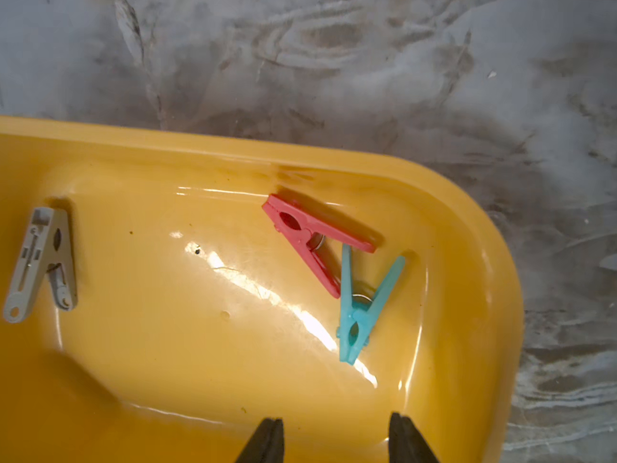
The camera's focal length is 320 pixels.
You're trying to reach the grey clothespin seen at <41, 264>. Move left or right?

left

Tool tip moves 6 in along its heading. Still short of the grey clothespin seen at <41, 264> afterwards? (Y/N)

N

